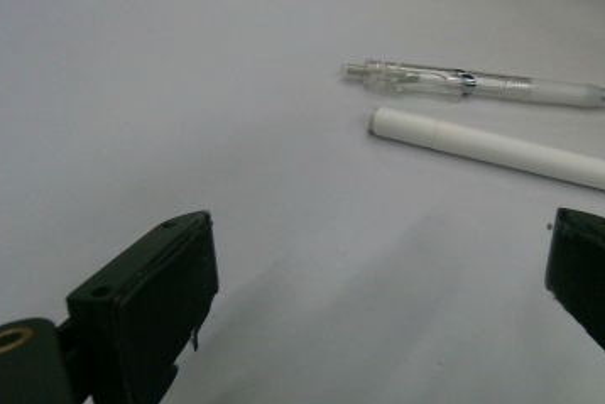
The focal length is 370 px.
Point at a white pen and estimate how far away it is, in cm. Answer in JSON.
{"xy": [533, 158], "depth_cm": 15.6}
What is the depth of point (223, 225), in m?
0.13
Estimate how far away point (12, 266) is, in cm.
11.7
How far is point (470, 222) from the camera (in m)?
0.14
